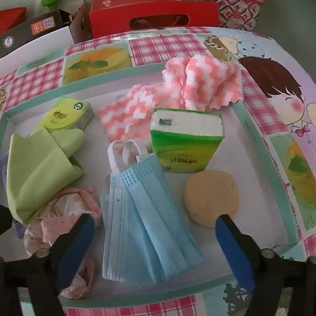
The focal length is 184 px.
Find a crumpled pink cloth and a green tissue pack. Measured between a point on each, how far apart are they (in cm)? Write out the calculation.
Crumpled pink cloth: at (61, 215), depth: about 13.0 cm
Green tissue pack: at (186, 140), depth: about 11.4 cm
Difference across the image: about 11.0 cm
Depth difference = 13.0 - 11.4 = 1.6 cm
Total distance = sqrt(difference across the image^2 + depth difference^2) = sqrt(11.0^2 + 1.6^2) = 11.1 cm
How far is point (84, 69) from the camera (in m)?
0.246
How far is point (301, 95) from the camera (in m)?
0.200
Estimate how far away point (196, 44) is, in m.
0.262
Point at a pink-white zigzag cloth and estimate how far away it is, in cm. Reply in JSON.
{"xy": [198, 84], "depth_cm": 15.5}
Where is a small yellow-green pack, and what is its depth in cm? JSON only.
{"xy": [66, 113], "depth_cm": 17.5}
